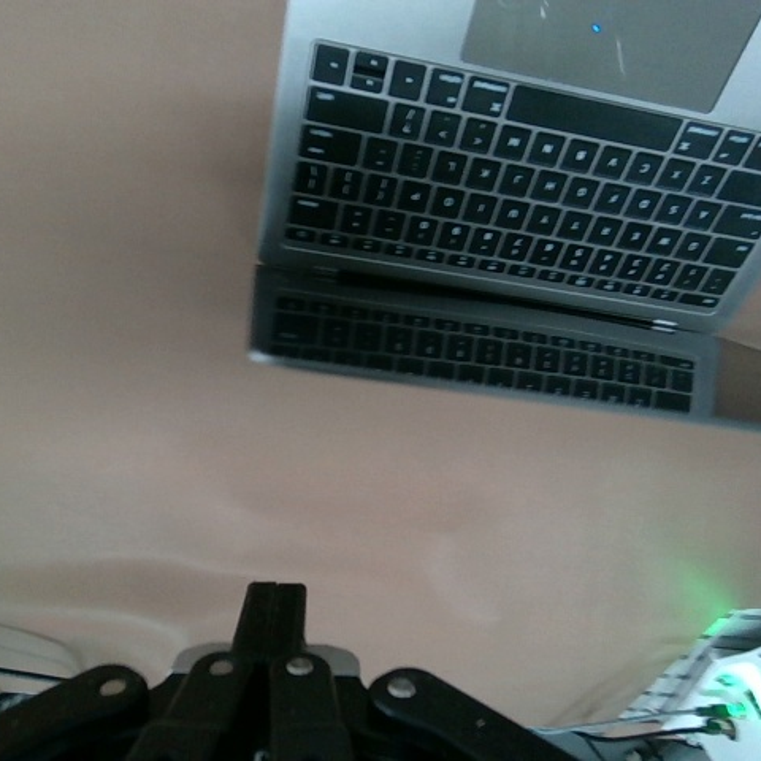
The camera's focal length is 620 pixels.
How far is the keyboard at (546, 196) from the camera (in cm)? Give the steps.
Physical size ~ 10.4 cm
Edge pixels: (530, 282), (565, 94)
Size in pixels = sqrt((565 - 530)**2 + (282 - 94)**2) = 191 px
Distance = focal length * physical size / size in pixels = 620 * 10.4 / 191 = 33.8 cm
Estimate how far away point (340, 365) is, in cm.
35.9
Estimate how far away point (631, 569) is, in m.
0.542
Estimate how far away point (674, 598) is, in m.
0.571
